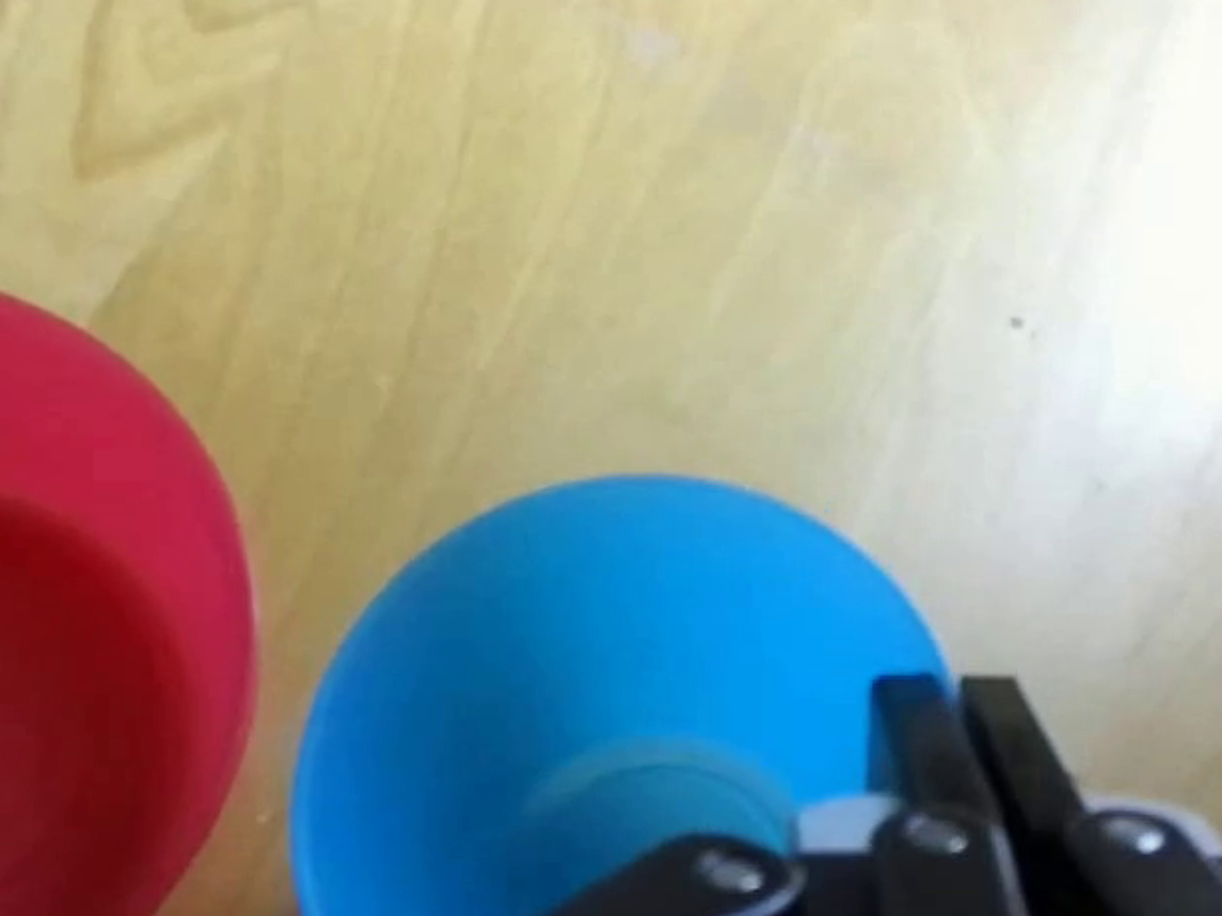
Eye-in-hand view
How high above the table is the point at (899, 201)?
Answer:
0.0 centimeters
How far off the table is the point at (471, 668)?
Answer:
7.8 centimeters
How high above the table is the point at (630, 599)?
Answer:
7.9 centimeters
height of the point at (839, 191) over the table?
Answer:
0.0 centimeters
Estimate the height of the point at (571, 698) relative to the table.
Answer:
7.2 centimeters
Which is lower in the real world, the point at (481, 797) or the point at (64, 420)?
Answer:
The point at (64, 420)
